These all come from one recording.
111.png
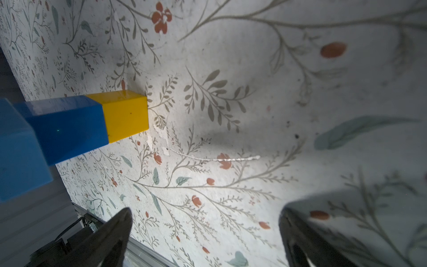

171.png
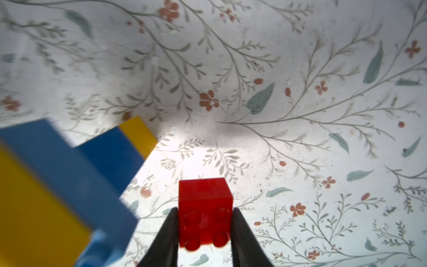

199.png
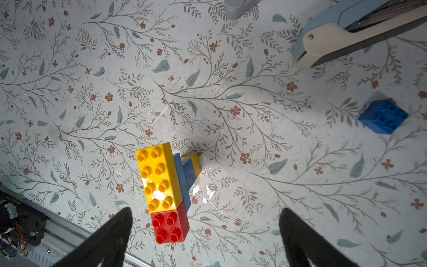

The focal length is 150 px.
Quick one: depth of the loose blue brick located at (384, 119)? 19.4 centimetres
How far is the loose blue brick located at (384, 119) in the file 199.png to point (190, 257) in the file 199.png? 36.0 centimetres
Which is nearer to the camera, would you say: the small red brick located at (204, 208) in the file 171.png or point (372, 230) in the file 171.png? the small red brick located at (204, 208) in the file 171.png
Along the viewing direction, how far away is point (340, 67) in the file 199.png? 21.8 centimetres
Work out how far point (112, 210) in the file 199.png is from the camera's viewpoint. 30.5 centimetres
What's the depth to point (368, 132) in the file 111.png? 6.2 centimetres
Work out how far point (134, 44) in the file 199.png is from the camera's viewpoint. 27.6 centimetres
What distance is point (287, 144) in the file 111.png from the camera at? 8.2 centimetres
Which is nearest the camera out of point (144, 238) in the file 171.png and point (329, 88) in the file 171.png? point (329, 88) in the file 171.png
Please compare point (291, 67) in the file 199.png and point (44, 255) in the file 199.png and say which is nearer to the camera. point (291, 67) in the file 199.png
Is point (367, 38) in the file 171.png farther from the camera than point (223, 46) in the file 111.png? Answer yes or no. yes
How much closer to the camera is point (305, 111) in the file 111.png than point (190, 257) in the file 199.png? 20.5 centimetres
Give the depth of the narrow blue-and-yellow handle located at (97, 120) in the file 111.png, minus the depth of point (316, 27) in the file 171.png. -2.0 centimetres
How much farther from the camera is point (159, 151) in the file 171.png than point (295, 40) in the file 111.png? 8.7 centimetres
